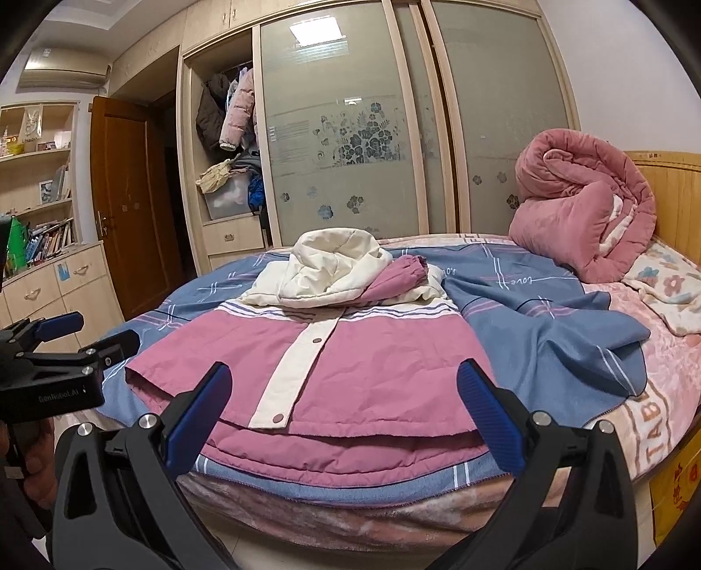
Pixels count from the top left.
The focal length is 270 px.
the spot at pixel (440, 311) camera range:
0.471 meters.
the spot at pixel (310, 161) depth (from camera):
1.242 meters.
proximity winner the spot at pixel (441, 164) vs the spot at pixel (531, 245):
The spot at pixel (531, 245).
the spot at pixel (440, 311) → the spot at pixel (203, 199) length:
1.594 meters.
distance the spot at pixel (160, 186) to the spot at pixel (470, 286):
2.636 meters.
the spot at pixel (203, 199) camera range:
1.486 meters.
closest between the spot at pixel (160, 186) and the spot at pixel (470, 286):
The spot at pixel (470, 286).
